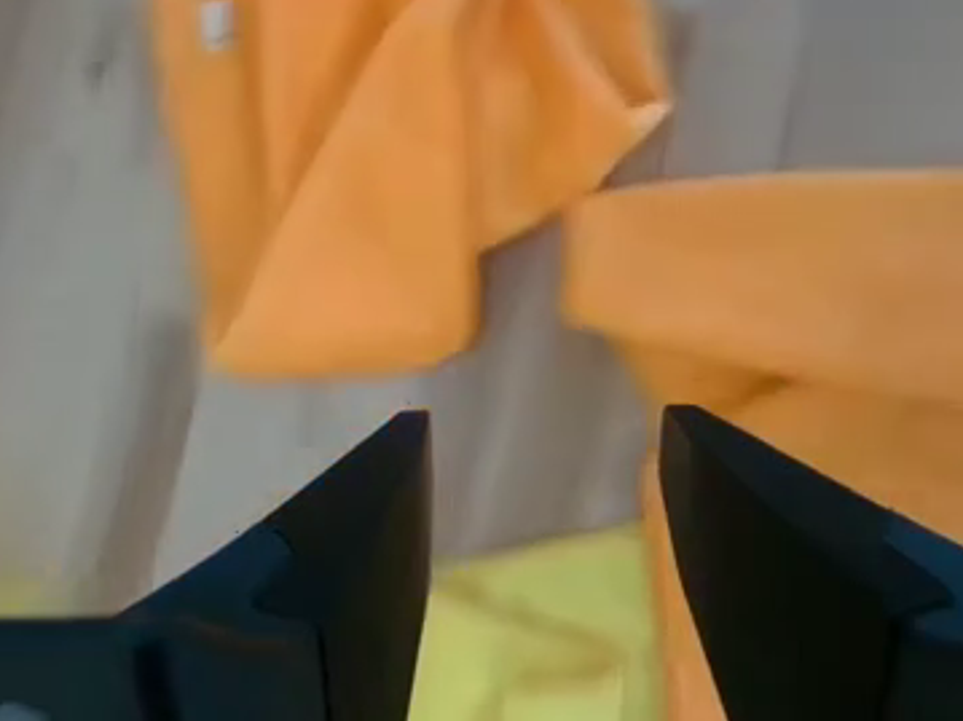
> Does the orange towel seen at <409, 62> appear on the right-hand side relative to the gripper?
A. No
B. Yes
A.
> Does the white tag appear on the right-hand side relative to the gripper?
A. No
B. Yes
A.
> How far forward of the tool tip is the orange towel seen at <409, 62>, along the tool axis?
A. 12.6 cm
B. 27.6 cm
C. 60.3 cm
B.
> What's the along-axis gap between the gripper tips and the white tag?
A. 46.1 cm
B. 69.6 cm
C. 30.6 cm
C.
